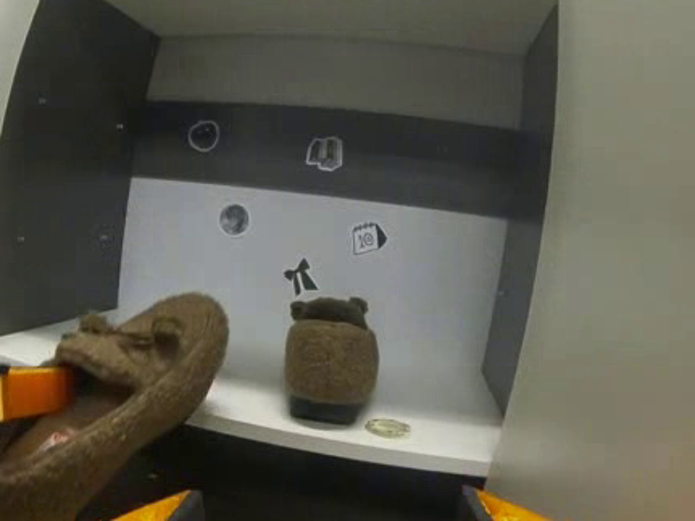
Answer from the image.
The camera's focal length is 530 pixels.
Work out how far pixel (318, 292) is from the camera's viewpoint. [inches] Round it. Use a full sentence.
Measured from the camera, pixel (318, 292) is 25 inches away.

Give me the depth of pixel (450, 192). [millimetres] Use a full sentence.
The z-distance from the camera to pixel (450, 192) is 617 millimetres.

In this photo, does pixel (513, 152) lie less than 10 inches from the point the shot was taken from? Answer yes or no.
no

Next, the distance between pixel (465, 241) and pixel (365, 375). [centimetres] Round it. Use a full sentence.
The vector from pixel (465, 241) to pixel (365, 375) has a length of 28 centimetres.

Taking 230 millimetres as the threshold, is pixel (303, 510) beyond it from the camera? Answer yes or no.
yes

